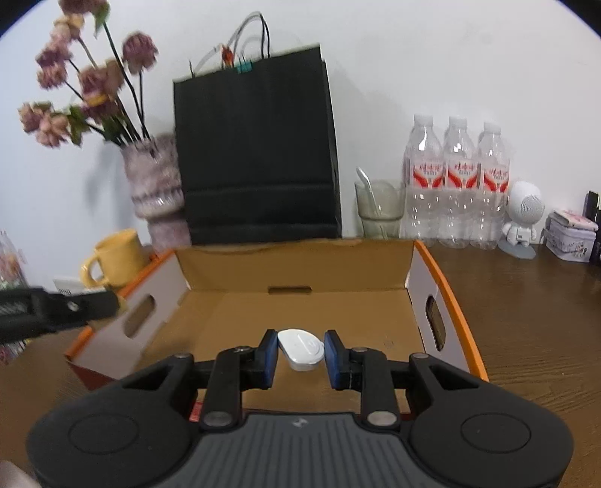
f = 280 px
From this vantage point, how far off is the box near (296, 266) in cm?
35.0
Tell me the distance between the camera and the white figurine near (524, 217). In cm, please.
36.4
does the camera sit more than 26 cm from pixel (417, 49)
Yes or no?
yes
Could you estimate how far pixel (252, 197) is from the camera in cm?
41.0
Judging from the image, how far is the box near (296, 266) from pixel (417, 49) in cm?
41.6
